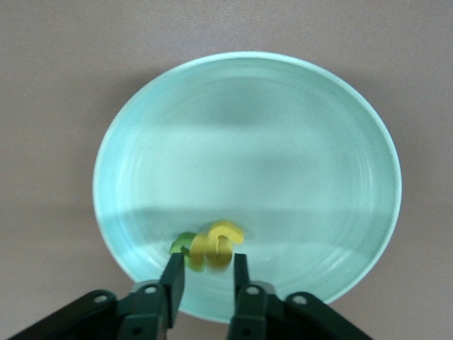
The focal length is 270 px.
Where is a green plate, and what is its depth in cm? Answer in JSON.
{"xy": [248, 142], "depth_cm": 18.2}
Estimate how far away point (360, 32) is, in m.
0.16
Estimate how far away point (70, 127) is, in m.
0.19
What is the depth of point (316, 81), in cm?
14.9
